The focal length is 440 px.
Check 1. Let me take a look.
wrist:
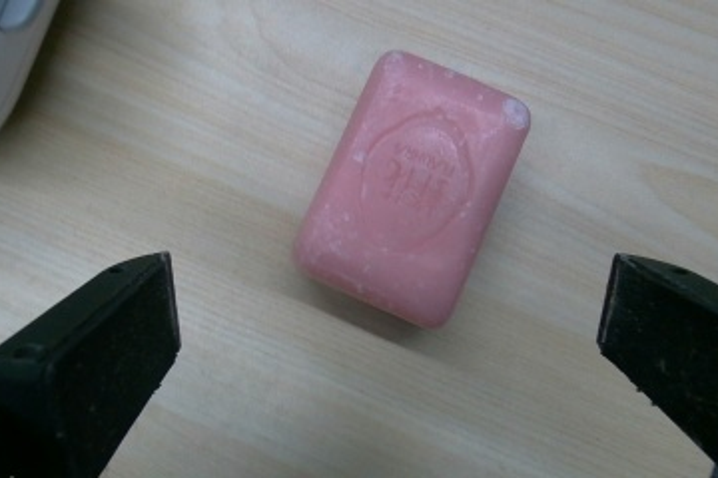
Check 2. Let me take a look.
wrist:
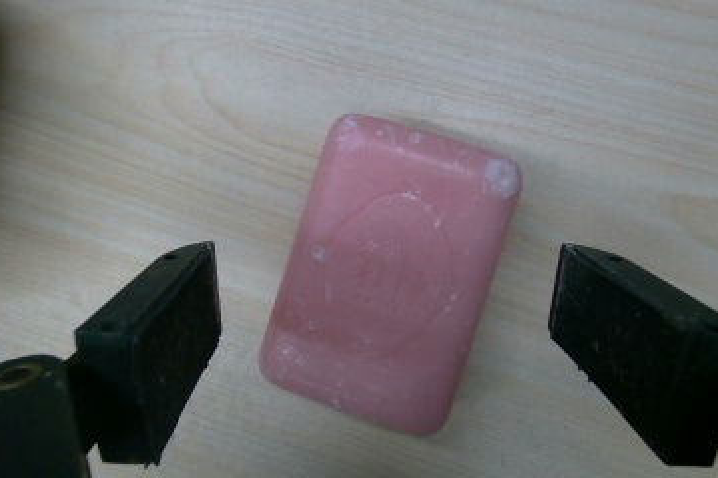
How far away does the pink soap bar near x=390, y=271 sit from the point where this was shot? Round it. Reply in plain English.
Measured from the camera, the pink soap bar near x=390, y=271 is 11 centimetres away.
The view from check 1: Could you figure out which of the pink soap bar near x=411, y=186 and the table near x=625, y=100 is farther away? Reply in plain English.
Comparing the table near x=625, y=100 and the pink soap bar near x=411, y=186, the more distant object is the table.
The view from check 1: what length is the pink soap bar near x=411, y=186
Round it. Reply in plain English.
The estimated length of the pink soap bar near x=411, y=186 is 7 centimetres.
